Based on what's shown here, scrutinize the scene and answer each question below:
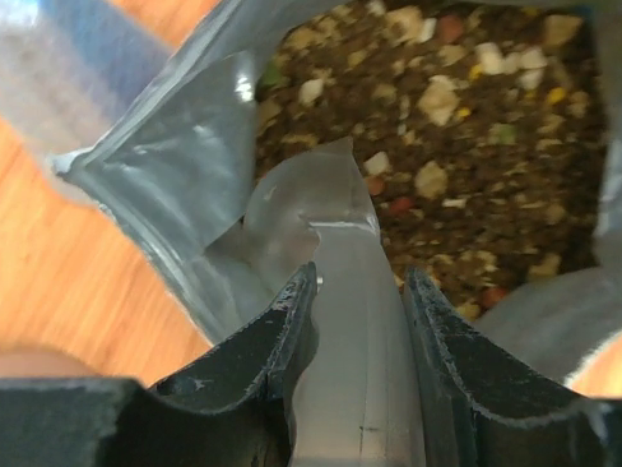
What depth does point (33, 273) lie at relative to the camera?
0.436 metres

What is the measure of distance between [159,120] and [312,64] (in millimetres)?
143

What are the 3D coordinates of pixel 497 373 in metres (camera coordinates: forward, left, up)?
(0.080, -0.028, -0.021)

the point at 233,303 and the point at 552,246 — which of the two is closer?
the point at 233,303

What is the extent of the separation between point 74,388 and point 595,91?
0.290 meters

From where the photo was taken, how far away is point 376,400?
103 millimetres

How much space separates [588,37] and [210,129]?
20.3cm

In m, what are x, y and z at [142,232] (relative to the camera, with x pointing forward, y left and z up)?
(0.173, 0.050, 0.000)

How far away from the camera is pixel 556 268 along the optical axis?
0.265 metres

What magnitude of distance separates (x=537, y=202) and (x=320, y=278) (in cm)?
17.5

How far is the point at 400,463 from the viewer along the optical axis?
0.304 ft

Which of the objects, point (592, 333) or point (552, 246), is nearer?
point (592, 333)

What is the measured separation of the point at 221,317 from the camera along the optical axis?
0.178 meters

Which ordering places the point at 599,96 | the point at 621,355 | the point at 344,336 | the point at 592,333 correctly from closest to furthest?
the point at 344,336 < the point at 592,333 < the point at 599,96 < the point at 621,355

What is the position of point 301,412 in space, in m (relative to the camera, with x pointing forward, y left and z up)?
(0.095, 0.001, -0.030)

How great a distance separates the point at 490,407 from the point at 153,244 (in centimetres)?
13.1

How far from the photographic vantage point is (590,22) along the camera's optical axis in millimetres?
268

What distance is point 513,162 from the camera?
275 mm

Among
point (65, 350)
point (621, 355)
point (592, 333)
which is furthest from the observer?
point (65, 350)

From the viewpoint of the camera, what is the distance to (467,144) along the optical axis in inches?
11.19

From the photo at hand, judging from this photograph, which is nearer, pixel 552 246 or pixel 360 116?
pixel 552 246

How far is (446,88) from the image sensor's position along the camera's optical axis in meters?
0.288

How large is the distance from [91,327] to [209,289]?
0.278 m
